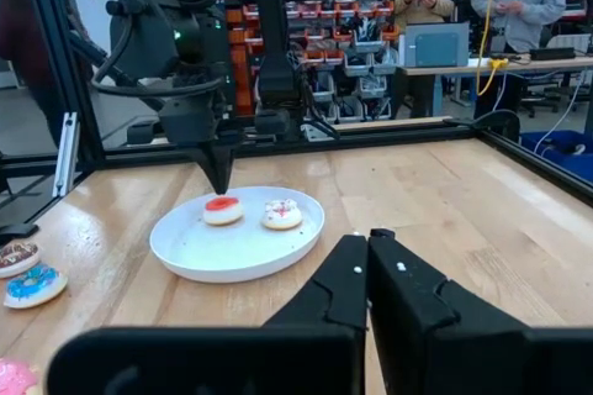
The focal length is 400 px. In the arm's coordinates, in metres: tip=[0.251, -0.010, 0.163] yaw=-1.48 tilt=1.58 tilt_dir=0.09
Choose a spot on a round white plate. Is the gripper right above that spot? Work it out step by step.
Round white plate: pixel (241, 252)
Spot straight below the gripper: below the picture
Error right in the picture: about -0.116 m
Error up in the picture: about 0.282 m
Picture right, in the arm's axes = (cos(yaw), sin(yaw)) = (cos(-1.48), sin(-1.48)) = (0.091, -0.996)
Picture up, in the arm's axes = (-sin(yaw), cos(yaw)) = (0.996, 0.091)
Move = error right * picture right + error up * picture up = -0.116 * (0.091, -0.996) + 0.282 * (0.996, 0.091) = (0.270, 0.141) m
Goal = tip + move = (0.251, -0.010) + (0.270, 0.141) = (0.521, 0.131) m
Distance to move = sqrt(0.270^2 + 0.141^2) = 0.305 m
Lined up (within 0.02 m)? 0.305 >= 0.02, so no
